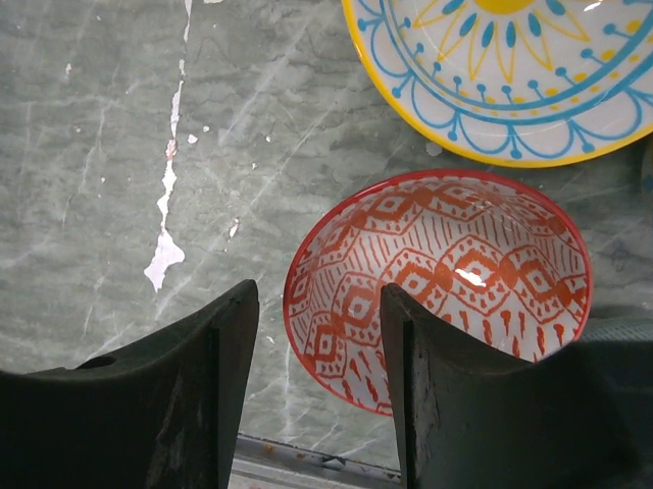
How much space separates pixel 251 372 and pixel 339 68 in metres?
0.18

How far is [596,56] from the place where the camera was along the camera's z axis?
14.4 centimetres

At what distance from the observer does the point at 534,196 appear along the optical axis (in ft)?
0.43

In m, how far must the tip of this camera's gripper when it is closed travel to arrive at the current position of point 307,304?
0.02

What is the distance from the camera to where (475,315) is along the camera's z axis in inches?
7.81

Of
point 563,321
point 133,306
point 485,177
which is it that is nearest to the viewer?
point 485,177

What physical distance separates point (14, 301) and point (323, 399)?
19.5 cm

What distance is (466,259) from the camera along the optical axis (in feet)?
0.64

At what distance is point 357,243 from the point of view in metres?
0.19

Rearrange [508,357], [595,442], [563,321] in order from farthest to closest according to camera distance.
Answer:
[563,321], [508,357], [595,442]

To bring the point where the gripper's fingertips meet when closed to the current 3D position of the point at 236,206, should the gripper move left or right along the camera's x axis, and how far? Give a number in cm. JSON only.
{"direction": "left", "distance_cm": 4.6}

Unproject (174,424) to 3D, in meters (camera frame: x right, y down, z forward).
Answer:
(-0.030, 0.034, 0.075)

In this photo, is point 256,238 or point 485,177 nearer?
point 485,177

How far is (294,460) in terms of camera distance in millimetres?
295

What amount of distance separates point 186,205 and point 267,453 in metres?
0.20

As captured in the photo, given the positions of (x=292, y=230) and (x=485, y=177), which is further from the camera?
(x=292, y=230)

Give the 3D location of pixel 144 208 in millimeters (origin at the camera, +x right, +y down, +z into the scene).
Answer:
(-97, -17, 203)

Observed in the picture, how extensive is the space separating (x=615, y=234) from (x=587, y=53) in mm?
98

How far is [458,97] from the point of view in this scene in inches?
5.70

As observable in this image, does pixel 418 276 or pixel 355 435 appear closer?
pixel 418 276

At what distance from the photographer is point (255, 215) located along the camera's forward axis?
203mm

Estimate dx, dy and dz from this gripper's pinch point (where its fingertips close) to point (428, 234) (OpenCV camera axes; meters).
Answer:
(0.048, -0.020, 0.043)

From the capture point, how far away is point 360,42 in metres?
0.12

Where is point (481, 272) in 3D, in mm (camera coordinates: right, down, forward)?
(71, 15, 194)

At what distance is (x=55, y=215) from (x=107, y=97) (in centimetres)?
7.3

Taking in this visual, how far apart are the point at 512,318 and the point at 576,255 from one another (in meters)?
0.05

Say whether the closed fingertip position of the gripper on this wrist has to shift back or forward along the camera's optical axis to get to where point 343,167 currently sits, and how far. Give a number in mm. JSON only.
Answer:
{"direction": "forward", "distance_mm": 40}
